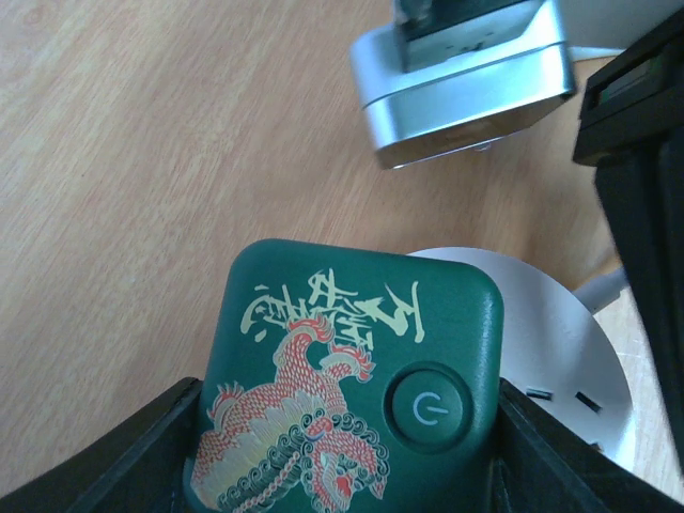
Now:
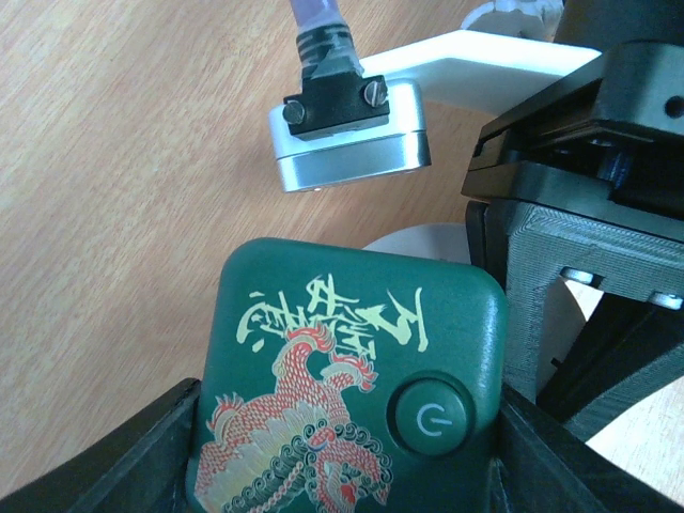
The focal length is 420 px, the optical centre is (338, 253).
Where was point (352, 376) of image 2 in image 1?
moved
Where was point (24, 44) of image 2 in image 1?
out of view
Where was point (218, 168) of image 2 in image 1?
[196, 269]
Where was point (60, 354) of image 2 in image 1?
hidden
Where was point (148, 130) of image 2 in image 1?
[122, 240]
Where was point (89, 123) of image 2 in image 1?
[64, 241]
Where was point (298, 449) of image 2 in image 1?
moved
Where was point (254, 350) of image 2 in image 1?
moved
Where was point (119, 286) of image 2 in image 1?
[104, 410]
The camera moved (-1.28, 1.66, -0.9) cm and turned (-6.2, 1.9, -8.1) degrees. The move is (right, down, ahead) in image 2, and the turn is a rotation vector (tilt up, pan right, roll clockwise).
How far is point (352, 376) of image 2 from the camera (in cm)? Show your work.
In image 1: it moved, so can't triangulate
Depth ≈ 7.8 cm
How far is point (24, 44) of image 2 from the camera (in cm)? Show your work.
In image 1: out of view, so can't triangulate
Depth ≈ 20.0 cm
